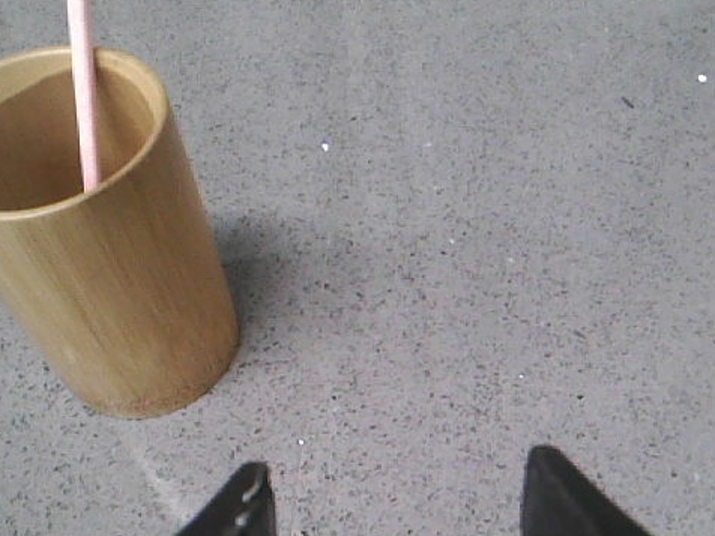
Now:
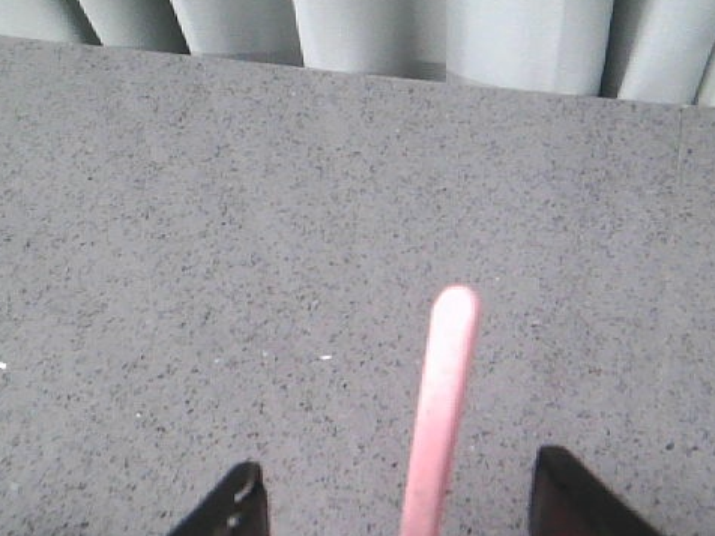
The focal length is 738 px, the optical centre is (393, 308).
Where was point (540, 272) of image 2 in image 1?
[260, 32]
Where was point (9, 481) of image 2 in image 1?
out of view
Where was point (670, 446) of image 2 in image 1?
[353, 118]
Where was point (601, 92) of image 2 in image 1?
out of view
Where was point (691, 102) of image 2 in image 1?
out of view
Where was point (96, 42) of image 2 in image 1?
out of view
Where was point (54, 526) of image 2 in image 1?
out of view
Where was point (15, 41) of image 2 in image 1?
out of view
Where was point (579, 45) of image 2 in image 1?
out of view
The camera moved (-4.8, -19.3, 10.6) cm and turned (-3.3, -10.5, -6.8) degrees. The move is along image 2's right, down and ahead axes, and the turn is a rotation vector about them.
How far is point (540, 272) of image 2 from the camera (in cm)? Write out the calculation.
In image 1: (260, 32)
Lens distortion: small
Corrected for the turn = (260, 32) rotated by (3.3, 10.5, 6.8) degrees = (431, -20)
Shift in y = -20 - 272 = -292 px
Pixels from centre = -20 - 308 = -328 px
Depth = (focal length · move down - pixels from centre · move ahead) / shift = (738 · (-19.3) - (-328) · 10.6) / (-292) = (-14243.4 - (-3476.8)) / (-292) = -10766.6 / (-292) = 36.9 cm
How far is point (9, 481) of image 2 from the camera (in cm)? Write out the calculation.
In image 1: out of view, so can't triangulate
Depth ≈ 33.4 cm
